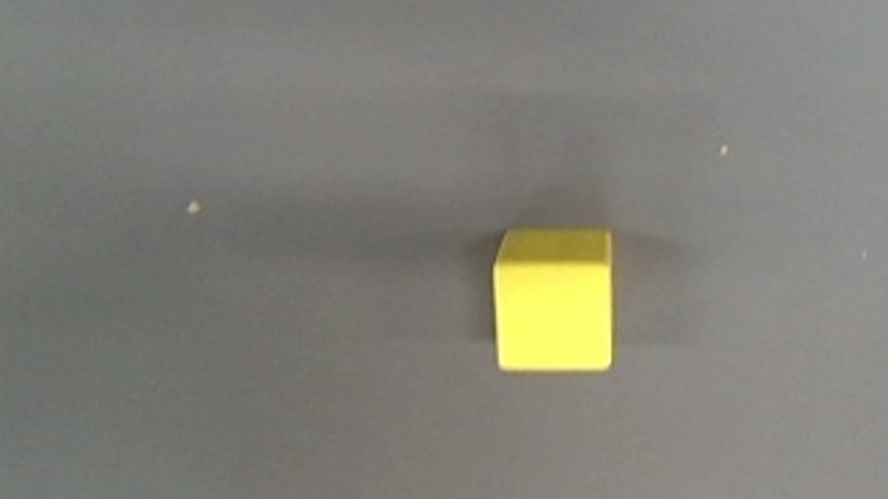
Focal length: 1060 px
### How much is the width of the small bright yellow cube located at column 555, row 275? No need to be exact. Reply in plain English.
The physical width of the small bright yellow cube located at column 555, row 275 comes out to 49 millimetres.

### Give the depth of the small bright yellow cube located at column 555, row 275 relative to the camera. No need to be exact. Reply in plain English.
The small bright yellow cube located at column 555, row 275 is at a depth of 446 millimetres.

